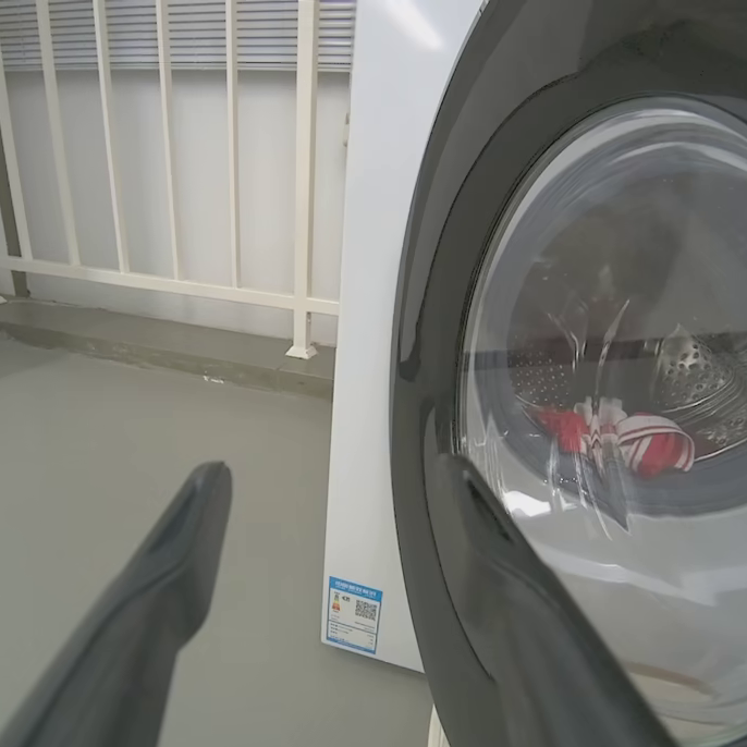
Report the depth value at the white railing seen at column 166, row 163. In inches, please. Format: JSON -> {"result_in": 47.2}
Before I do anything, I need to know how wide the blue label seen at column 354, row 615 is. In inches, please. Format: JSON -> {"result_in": 2.5}
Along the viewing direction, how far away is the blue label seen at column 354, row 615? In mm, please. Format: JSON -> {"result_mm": 589}
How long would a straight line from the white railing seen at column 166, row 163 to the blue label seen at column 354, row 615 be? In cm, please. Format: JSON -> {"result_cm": 105.3}
